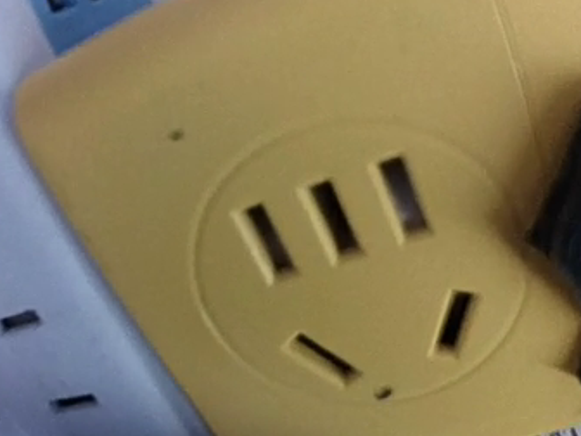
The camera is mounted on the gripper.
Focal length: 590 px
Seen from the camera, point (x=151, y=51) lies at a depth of 4.5 cm.
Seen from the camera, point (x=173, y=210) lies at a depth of 5.1 cm.
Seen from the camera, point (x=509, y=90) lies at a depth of 4.2 cm.
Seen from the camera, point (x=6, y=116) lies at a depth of 5.0 cm.
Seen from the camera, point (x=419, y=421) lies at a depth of 5.9 cm.
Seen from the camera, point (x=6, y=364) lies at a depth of 6.2 cm.
